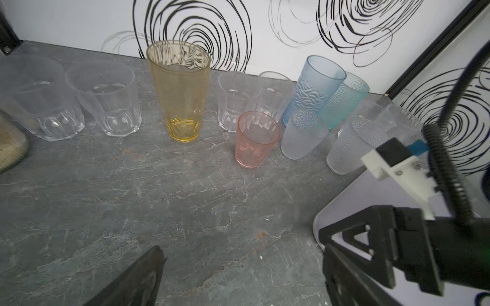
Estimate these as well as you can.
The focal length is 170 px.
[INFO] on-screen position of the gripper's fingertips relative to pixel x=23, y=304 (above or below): above
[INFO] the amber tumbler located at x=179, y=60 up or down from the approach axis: up
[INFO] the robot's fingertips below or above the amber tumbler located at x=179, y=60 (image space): below
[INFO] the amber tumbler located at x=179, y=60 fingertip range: 0.278 metres
